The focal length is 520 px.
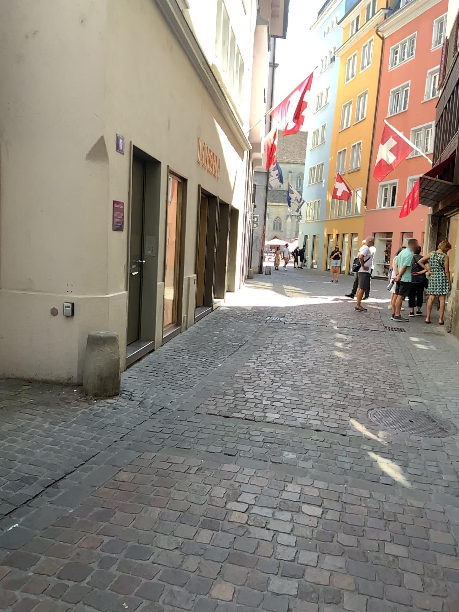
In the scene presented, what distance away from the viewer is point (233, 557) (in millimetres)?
2318

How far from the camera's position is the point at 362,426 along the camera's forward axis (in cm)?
420

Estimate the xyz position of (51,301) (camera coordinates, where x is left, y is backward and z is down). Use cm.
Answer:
(163, -474, -4)

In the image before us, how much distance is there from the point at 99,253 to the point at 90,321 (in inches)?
24.7

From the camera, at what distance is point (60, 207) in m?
4.66

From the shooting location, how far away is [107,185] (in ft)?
15.4

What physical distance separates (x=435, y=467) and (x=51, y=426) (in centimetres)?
269

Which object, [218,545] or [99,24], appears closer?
[218,545]

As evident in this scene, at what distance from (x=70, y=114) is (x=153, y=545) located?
3.67 meters

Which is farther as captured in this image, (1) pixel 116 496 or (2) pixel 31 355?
(2) pixel 31 355

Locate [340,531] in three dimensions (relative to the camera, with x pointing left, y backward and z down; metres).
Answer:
(-0.55, -2.60, 1.12)

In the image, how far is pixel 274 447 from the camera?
363 cm

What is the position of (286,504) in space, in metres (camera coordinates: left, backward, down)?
(-0.31, -2.83, 1.08)

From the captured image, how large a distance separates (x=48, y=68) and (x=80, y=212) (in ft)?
4.14

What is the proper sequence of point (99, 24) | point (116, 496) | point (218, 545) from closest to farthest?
point (218, 545) → point (116, 496) → point (99, 24)

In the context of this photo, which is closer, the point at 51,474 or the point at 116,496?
the point at 116,496

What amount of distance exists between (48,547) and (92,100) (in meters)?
3.62

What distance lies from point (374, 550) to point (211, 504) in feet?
2.79

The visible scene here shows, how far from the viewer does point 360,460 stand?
350cm

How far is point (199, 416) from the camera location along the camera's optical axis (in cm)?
422

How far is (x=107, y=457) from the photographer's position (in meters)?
3.31

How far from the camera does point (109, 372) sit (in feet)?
14.8

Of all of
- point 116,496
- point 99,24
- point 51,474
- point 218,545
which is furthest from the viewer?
point 99,24
